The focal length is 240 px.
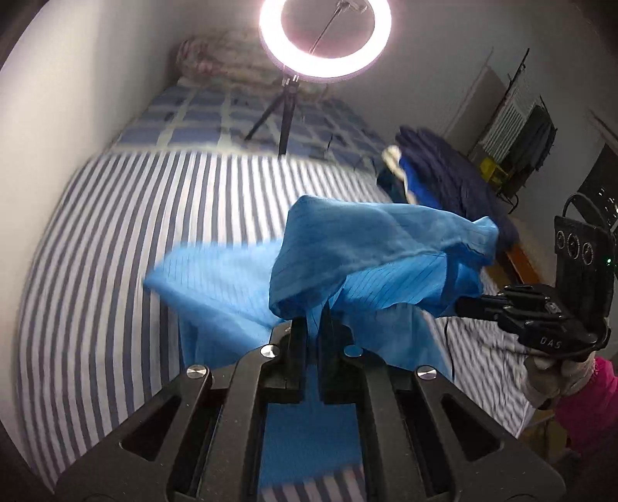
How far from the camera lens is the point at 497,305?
14.2 cm

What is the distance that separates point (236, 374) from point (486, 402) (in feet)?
1.487

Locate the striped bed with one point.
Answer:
(128, 247)

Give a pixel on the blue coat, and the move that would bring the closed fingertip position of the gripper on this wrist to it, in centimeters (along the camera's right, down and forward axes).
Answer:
[371,263], offset (2.4, -2.8, -3.9)

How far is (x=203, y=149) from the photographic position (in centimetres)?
45.3

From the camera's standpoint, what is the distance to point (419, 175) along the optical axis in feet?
1.472

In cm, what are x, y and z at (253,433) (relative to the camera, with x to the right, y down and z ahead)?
(-1.4, 4.5, 4.3)

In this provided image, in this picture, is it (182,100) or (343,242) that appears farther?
(182,100)

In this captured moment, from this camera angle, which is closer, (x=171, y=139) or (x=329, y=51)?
(x=329, y=51)

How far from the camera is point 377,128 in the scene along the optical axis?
5.748ft

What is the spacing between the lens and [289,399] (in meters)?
0.065

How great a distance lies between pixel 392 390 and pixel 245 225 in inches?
12.72

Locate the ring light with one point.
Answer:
(325, 39)

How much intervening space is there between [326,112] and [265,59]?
1.292 ft

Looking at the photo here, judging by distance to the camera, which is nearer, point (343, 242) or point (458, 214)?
point (343, 242)

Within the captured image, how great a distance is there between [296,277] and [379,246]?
0.036 m

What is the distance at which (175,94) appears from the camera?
69.0 centimetres

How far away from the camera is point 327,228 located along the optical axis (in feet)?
0.325

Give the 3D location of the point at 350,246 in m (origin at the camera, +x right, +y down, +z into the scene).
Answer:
(0.016, 0.000, 0.095)

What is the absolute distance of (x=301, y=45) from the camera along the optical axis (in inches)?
13.68
